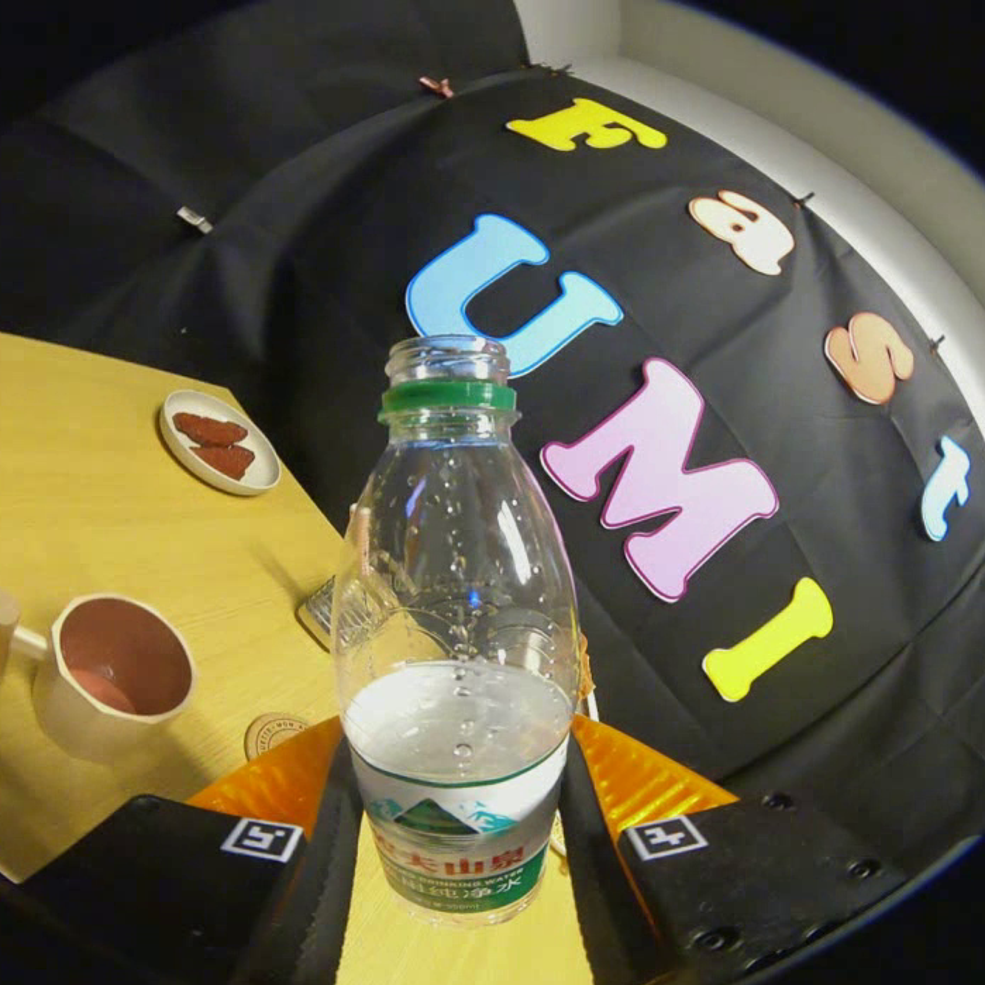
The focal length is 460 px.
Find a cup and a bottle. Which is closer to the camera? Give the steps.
Cup: pixel (117, 667), depth ≈ 19.1 cm
Bottle: pixel (455, 601), depth ≈ 9.2 cm
Comparison: 9.2 < 19.1
Closer to the camera: bottle
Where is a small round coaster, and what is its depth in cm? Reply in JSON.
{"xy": [274, 727], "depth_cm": 30.6}
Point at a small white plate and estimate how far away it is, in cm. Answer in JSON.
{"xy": [199, 403], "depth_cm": 60.2}
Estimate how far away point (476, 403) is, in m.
0.098
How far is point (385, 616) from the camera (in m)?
0.094
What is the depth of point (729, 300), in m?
0.628
